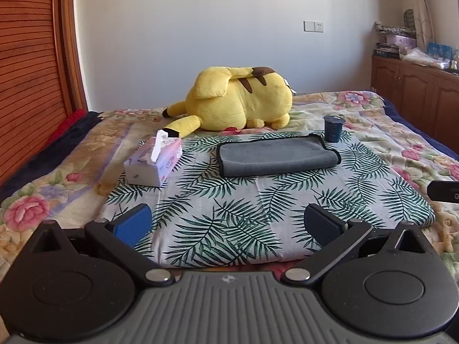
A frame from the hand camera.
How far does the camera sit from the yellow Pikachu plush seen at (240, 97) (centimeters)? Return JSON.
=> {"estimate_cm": 77.6}
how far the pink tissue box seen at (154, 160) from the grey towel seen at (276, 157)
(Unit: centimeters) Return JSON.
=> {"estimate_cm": 27.8}
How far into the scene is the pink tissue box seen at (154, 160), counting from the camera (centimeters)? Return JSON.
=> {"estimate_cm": 45.7}
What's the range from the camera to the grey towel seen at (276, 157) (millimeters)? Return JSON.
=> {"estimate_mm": 551}
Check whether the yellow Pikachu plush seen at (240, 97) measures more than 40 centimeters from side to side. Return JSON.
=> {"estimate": false}
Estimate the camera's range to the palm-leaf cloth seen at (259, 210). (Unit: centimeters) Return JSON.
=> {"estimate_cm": 40.1}
